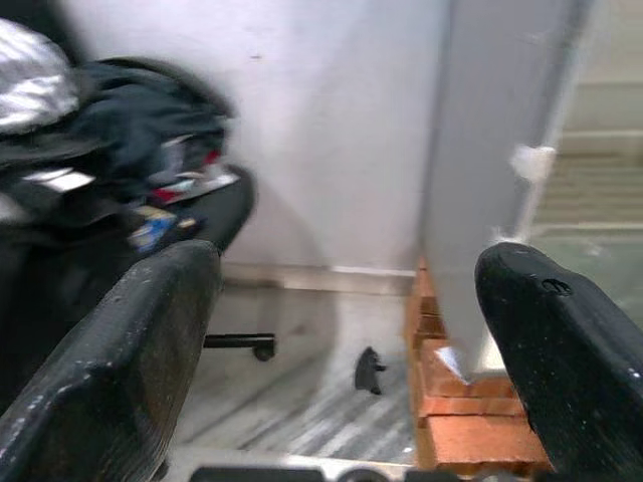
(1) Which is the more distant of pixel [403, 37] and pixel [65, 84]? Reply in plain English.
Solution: Between pixel [403, 37] and pixel [65, 84], the greater distance from the camera belongs to pixel [403, 37].
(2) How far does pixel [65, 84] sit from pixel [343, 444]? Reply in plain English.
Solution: Pixel [65, 84] lies at a distance from pixel [343, 444] of about 85.5 centimeters.
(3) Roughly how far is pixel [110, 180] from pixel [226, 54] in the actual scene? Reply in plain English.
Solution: The vector from pixel [110, 180] to pixel [226, 54] has a length of 41.5 centimeters.
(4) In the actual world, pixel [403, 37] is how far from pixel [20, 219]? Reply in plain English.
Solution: The straight-line distance between pixel [403, 37] and pixel [20, 219] is 76.0 centimeters.
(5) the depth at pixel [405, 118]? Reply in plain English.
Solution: From the lens, pixel [405, 118] is about 94.0 centimeters away.
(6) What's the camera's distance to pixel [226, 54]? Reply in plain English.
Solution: Measured from the camera, pixel [226, 54] is 90.3 centimeters away.
